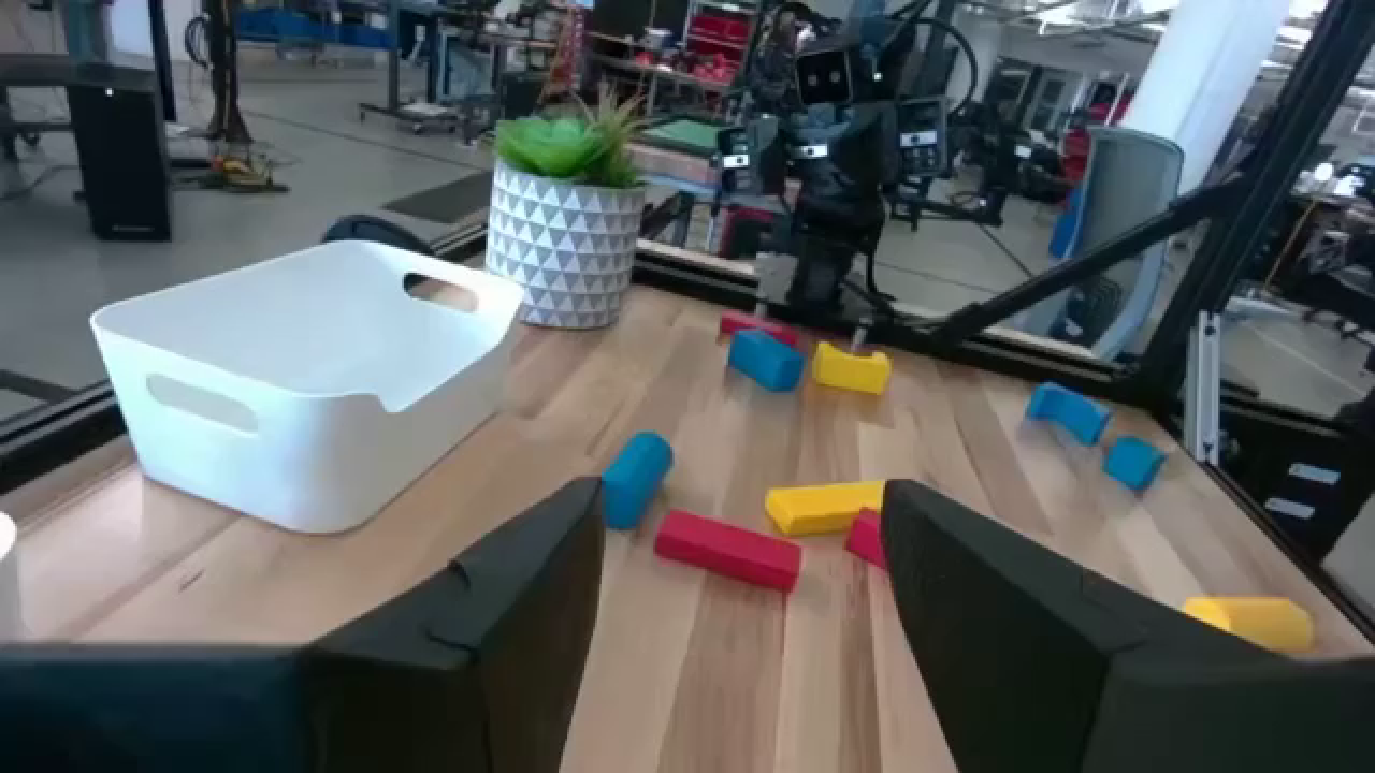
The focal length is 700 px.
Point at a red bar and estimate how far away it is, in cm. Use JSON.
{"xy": [753, 557], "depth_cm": 36.3}
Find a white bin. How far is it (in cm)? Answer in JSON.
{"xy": [297, 421], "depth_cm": 29.8}
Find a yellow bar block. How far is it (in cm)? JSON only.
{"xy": [808, 507], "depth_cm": 41.1}
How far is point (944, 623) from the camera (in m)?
0.087
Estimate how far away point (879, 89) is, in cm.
55.7
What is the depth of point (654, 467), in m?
0.398
